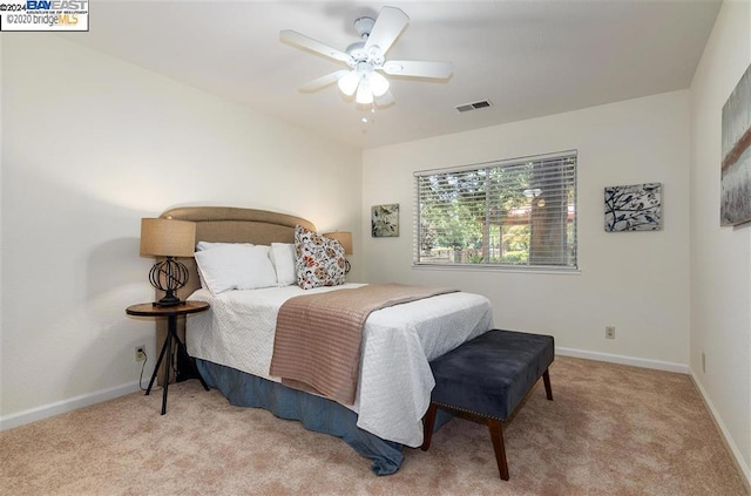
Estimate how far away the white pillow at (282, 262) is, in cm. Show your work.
Endpoints: (281, 242), (284, 286)
Actual span ≈ 38.6 cm
Span in the image = √((284 - 281)² + (286 - 242)²) = 44 px
Focal length ≈ 380 px
Distance from the camera = focal length · actual span / span in the image = 380 · 38.6 / 44 = 333.4 cm
